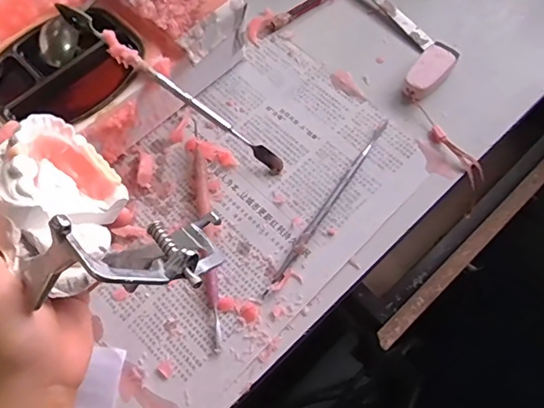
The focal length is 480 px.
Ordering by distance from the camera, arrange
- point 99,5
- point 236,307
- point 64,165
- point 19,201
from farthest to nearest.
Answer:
point 99,5
point 236,307
point 64,165
point 19,201

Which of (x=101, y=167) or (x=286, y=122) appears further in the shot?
(x=286, y=122)

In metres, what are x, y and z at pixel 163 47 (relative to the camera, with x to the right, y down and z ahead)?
(-0.079, -0.114, 0.343)

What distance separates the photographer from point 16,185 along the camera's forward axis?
22.1 centimetres

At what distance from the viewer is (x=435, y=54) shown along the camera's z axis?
0.388m

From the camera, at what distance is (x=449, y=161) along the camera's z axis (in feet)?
1.212

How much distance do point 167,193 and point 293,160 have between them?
0.099 meters

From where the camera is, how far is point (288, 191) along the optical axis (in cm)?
35.8

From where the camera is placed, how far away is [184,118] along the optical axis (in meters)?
0.381

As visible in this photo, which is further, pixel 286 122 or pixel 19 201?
pixel 286 122

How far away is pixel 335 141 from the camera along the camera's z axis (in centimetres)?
37.5

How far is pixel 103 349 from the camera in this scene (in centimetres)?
30.8

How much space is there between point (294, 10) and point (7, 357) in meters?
0.350

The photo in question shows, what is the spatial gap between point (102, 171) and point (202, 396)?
0.502 ft

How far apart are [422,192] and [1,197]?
0.908ft

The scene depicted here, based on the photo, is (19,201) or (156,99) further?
(156,99)

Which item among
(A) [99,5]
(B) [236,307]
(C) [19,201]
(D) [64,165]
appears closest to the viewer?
(C) [19,201]

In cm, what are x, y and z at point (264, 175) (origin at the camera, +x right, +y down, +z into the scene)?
(-0.6, -2.2, 36.2)

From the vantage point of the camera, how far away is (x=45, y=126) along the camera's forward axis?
10.05 inches

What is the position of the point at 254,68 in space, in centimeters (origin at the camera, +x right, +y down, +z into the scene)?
(-1.5, -11.6, 40.5)

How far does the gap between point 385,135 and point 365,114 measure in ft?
0.078

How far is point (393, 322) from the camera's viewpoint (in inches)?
16.27
